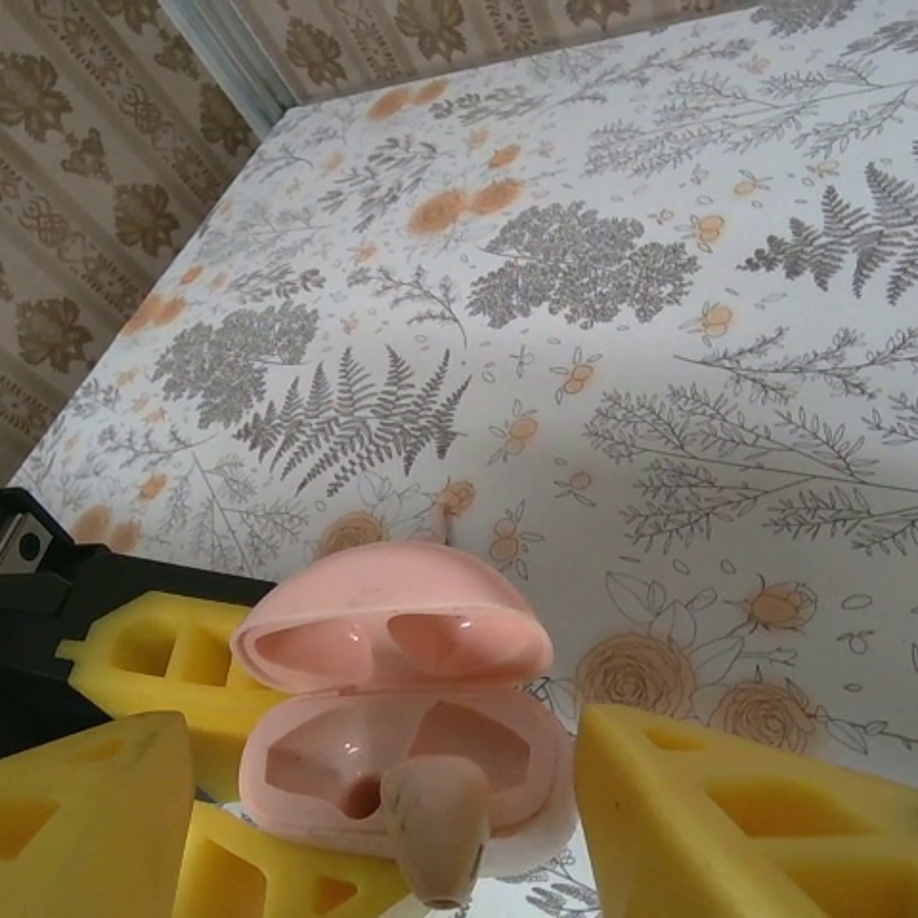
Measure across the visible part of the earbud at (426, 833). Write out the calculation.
Physical size: about 1.2 cm
Edges: (387, 833), (488, 833)
Size in pixels = 488 - 387 = 101 px
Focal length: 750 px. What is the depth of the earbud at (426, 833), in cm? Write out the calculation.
Depth = focal length * physical size / size in pixels = 750 * 1.2 / 101 = 8.9 cm
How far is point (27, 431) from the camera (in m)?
0.663
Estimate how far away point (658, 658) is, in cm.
25.5
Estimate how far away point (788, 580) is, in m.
0.247
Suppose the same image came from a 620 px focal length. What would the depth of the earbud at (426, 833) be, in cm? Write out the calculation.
Depth = focal length * physical size / size in pixels = 620 * 1.2 / 101 = 7.4 cm
